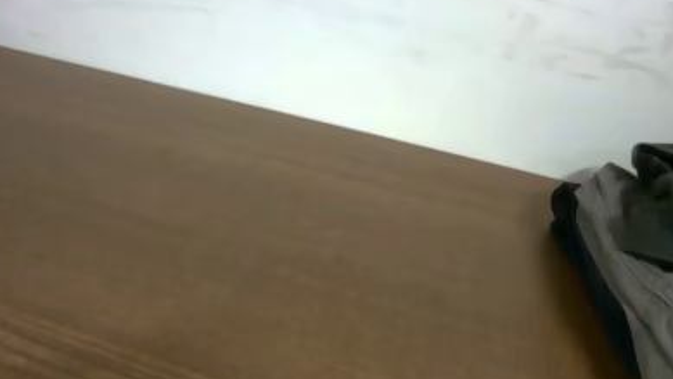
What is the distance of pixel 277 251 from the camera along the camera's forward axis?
0.418 m

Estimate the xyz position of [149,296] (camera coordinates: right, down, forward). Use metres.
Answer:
(-0.118, 0.068, 0.358)

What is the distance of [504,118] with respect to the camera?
1.922 ft

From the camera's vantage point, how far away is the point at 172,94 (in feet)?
2.145

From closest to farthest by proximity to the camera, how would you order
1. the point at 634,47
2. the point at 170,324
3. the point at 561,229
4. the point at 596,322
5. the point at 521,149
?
the point at 170,324, the point at 596,322, the point at 561,229, the point at 634,47, the point at 521,149

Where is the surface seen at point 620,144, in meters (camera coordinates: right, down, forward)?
(0.292, -0.046, 0.563)

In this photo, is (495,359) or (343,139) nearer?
(495,359)

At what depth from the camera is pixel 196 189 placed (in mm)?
481

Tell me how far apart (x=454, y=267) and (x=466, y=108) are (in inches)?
8.86

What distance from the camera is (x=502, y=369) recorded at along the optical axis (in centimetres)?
33.6

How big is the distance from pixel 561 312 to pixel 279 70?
39.5 centimetres

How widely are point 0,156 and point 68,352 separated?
9.83 inches

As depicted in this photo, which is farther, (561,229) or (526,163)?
(526,163)

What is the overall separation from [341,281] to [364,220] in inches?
3.40

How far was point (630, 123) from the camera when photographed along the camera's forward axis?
551 millimetres

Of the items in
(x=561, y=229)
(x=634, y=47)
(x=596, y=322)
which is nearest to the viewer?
(x=596, y=322)

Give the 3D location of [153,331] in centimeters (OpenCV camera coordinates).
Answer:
(-10.8, 8.4, 33.3)

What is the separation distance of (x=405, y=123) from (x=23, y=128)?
373mm

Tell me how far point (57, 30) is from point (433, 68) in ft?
1.452

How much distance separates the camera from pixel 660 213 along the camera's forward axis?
35.3 centimetres

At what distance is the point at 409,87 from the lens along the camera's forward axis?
1.966 ft

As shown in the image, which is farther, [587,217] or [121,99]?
[121,99]

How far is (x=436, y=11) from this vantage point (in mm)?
558
